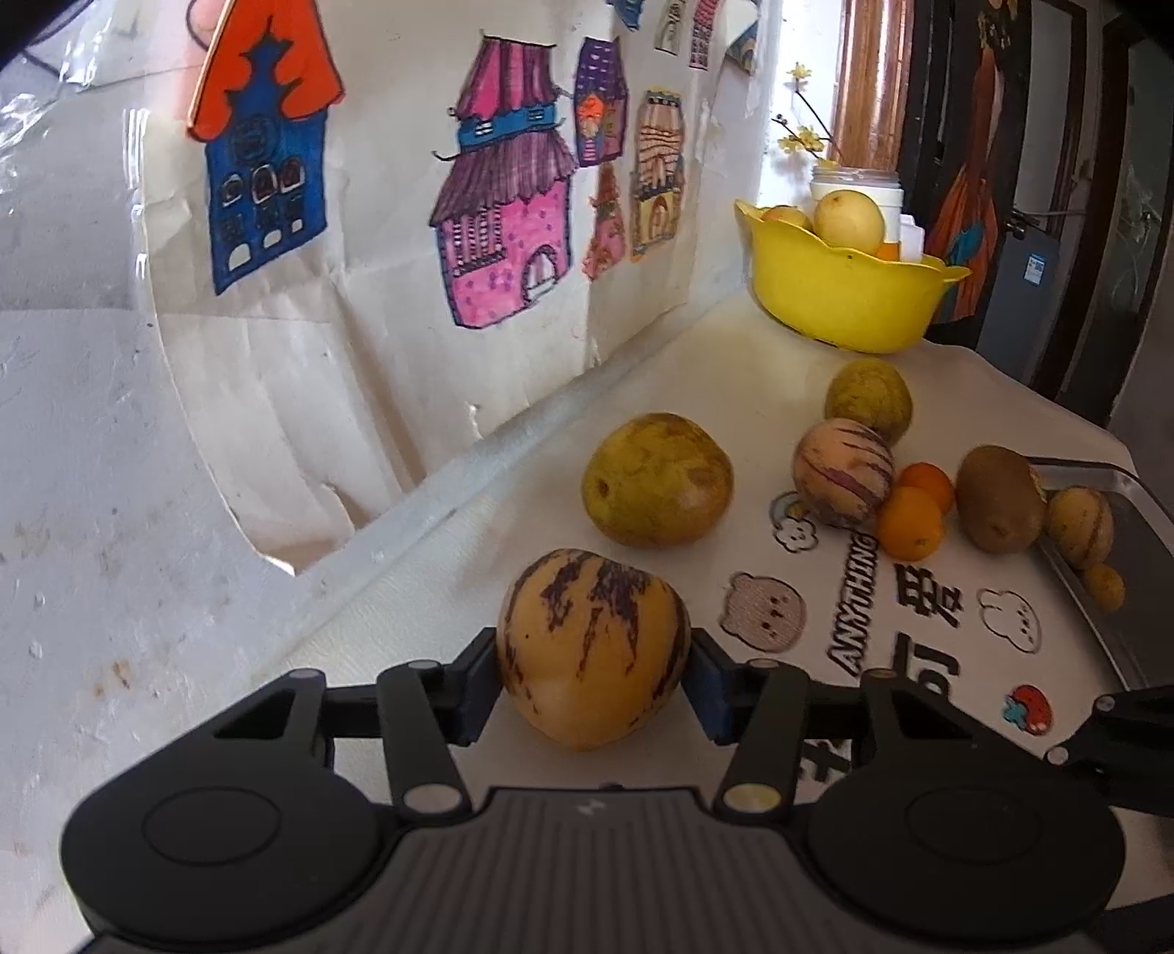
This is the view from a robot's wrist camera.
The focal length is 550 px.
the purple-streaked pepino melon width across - 4.7cm.
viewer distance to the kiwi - 20.8cm.
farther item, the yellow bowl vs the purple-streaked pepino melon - The yellow bowl.
